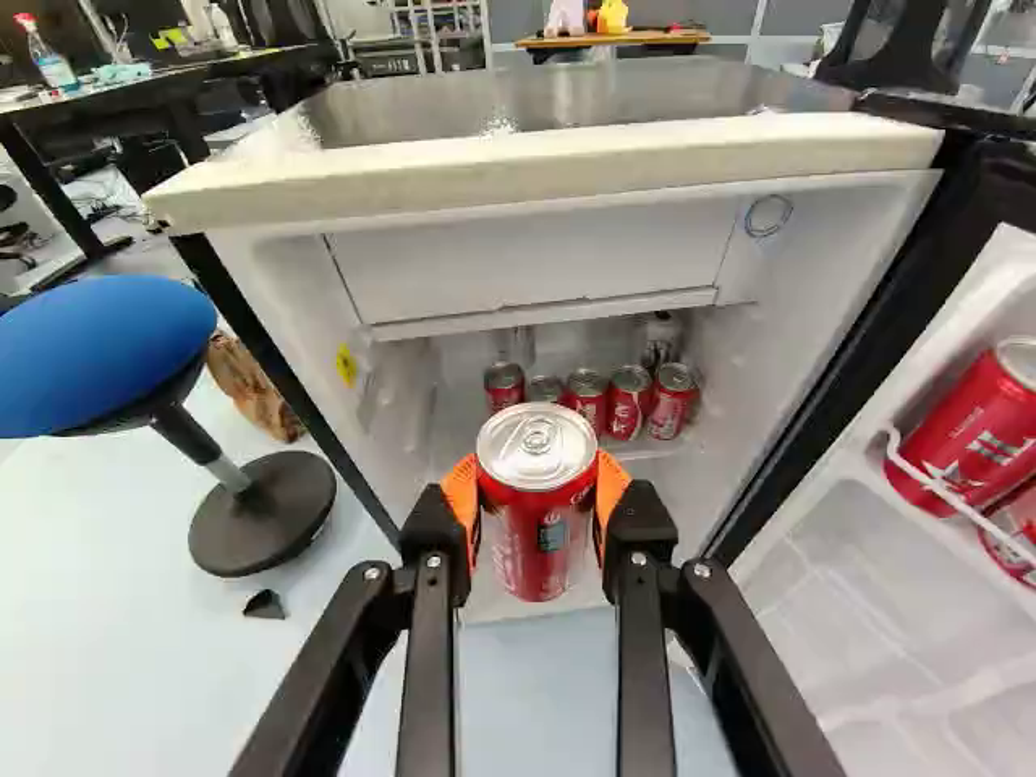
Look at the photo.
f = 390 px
Operator: How wide does the red drink can at pixel (x=632, y=381) measure, in meters? Round it.
Robot: Around 0.05 m.
Operator: How long would a straight line from the tall can at pixel (x=588, y=387) to the red drink can at pixel (x=632, y=381) be, in meters? Round it.
Robot: Around 0.06 m.
Operator: What would a ruler say the red drink can at pixel (x=632, y=381) is, lengthwise, in meters? Round it.
Robot: Around 0.11 m.
